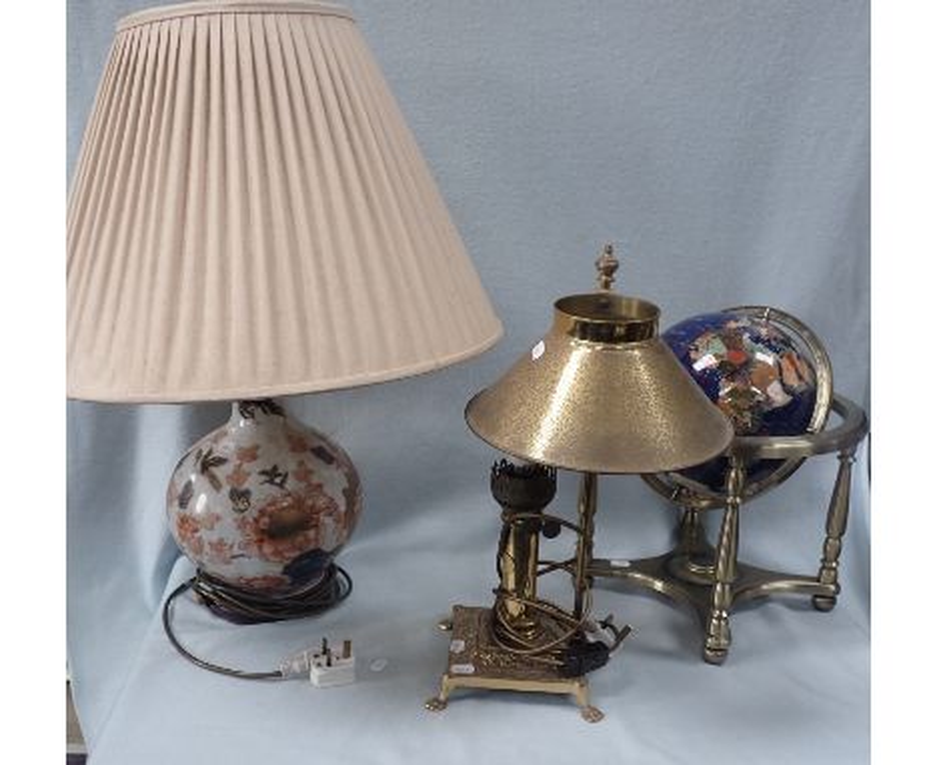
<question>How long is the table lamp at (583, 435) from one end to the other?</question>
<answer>Roughly 1.4 ft</answer>
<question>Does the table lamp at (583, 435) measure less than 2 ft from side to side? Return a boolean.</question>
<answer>True</answer>
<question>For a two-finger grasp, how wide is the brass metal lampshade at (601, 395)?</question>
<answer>Roughly 0.8 ft</answer>
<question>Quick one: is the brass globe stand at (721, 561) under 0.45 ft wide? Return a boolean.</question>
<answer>False</answer>
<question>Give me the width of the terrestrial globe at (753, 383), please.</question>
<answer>Roughly 0.7 ft</answer>
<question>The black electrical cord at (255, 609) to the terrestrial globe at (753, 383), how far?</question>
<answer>Roughly 2.0 ft</answer>
